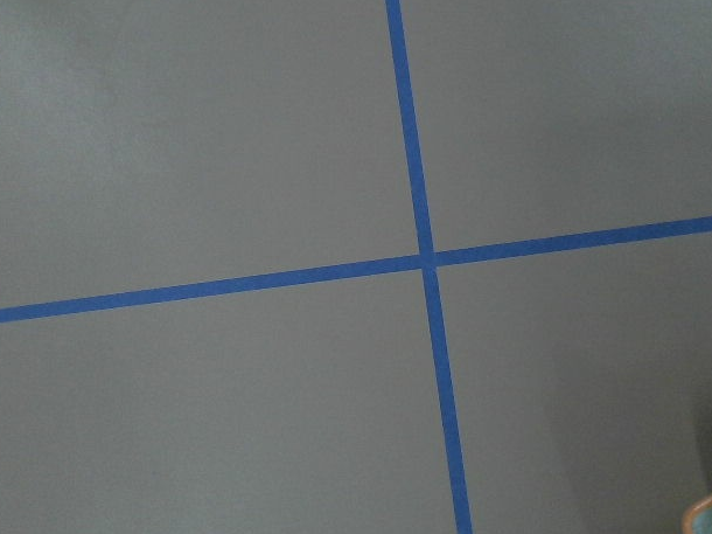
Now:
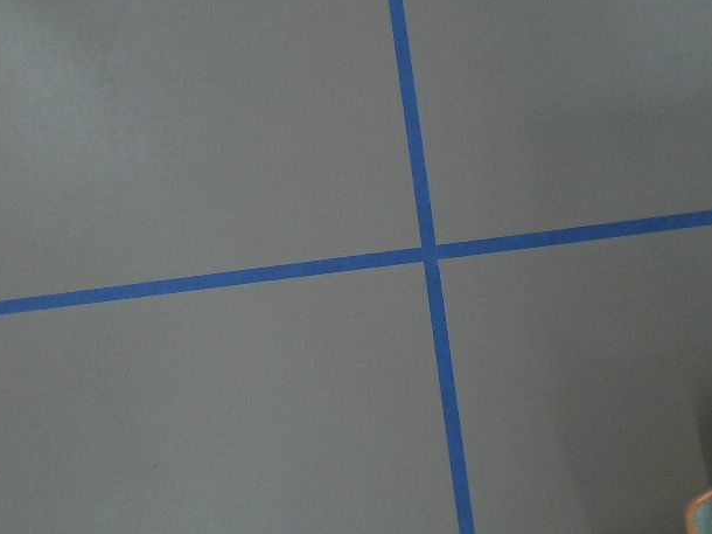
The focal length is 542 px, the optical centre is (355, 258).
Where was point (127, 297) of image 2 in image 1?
[126, 304]
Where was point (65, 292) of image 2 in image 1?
[65, 300]
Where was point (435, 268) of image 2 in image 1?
[434, 275]
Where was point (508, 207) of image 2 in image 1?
[506, 214]
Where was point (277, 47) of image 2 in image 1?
[275, 54]
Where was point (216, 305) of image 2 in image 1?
[215, 312]
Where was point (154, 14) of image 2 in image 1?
[153, 22]
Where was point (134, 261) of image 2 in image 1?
[133, 268]
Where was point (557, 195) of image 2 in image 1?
[555, 202]
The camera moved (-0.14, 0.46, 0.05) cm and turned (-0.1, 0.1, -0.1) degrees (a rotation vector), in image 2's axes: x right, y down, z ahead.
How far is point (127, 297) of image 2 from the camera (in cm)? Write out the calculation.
Match in image 1: (126, 304)
Lens distortion: small
Corrected for the turn = (126, 304) rotated by (0.1, -0.1, 0.1) degrees = (125, 303)
Parallax in y = 303 − 297 = 6 px, too small to triangulate
Depth ≈ 38.3 cm
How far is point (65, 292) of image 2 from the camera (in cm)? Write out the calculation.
Match in image 1: (65, 300)
Lens distortion: small
Corrected for the turn = (65, 300) rotated by (0.1, -0.1, 0.1) degrees = (64, 299)
Parallax in y = 299 − 292 = 7 px, too small to triangulate
Depth ≈ 38.7 cm
